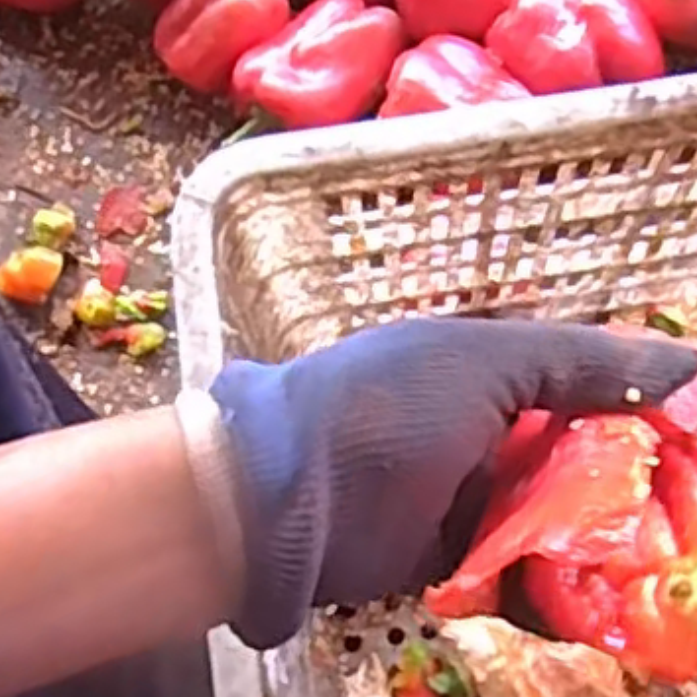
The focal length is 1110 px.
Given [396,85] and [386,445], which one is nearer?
[386,445]

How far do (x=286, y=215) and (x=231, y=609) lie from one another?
232mm

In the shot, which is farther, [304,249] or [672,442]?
[304,249]

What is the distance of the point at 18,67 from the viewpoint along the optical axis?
0.81 meters

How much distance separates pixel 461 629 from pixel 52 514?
1.270 ft

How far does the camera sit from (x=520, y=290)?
25.30 inches

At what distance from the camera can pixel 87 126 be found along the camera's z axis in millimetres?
793

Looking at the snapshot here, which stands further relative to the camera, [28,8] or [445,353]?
[28,8]

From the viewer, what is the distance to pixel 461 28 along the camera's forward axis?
2.329 ft

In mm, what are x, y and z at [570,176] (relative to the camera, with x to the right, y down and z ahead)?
(100, -78, 495)

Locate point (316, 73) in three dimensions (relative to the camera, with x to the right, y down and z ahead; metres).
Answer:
(-0.020, -0.174, 0.697)

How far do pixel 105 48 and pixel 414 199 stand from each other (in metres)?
0.40

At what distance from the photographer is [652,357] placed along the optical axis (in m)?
0.34

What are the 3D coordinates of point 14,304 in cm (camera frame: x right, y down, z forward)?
(-22.0, -3.0, 73.9)

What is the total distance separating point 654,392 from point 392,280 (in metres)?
0.28

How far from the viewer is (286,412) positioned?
0.30 m

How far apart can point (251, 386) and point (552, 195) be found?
25.5 centimetres

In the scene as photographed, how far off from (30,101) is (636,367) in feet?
1.96

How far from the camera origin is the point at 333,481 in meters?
0.30

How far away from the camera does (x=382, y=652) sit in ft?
2.17

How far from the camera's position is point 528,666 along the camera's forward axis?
616 millimetres

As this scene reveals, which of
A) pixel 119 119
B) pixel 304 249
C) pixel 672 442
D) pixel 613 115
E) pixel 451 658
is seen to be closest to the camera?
pixel 672 442

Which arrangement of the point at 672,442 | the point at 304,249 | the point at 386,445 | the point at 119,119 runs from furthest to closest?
the point at 119,119
the point at 304,249
the point at 672,442
the point at 386,445
